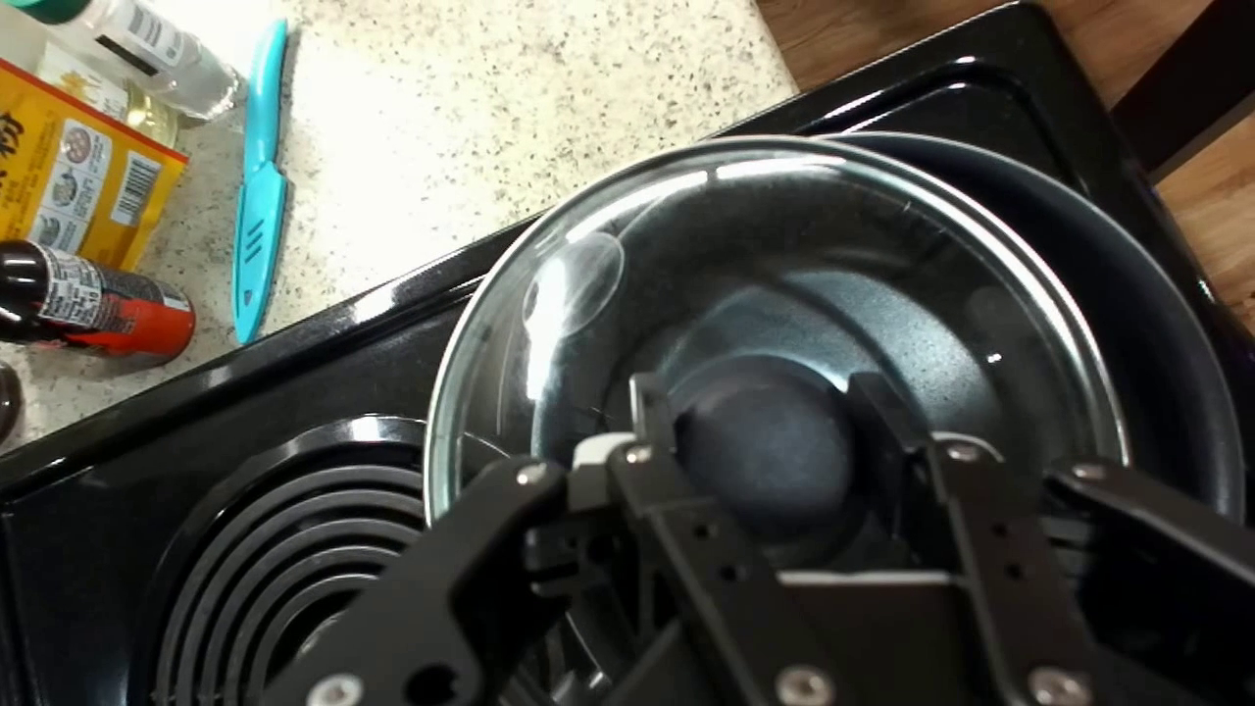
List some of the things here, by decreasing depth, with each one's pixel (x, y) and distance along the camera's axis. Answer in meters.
turquoise knife: [263, 194]; 0.415 m
clear plastic bottle: [168, 62]; 0.393 m
yellow food packet: [75, 178]; 0.381 m
clear plastic bottle: [26, 44]; 0.353 m
black electric stove: [183, 540]; 0.341 m
red sauce bottle: [49, 297]; 0.334 m
black cooking pot: [1173, 391]; 0.205 m

